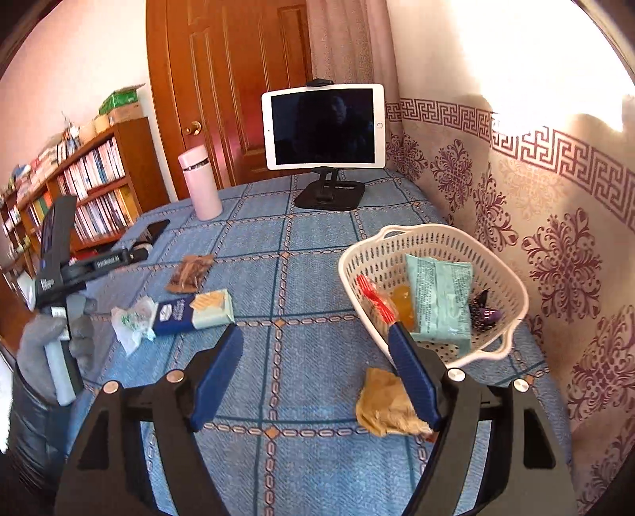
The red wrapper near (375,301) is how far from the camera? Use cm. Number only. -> 20.1
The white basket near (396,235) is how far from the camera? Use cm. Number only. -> 26.8
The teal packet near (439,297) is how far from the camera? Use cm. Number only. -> 20.7
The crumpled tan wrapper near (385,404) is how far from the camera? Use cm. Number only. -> 16.7
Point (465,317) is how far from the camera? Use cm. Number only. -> 18.7
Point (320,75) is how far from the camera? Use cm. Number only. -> 60.7
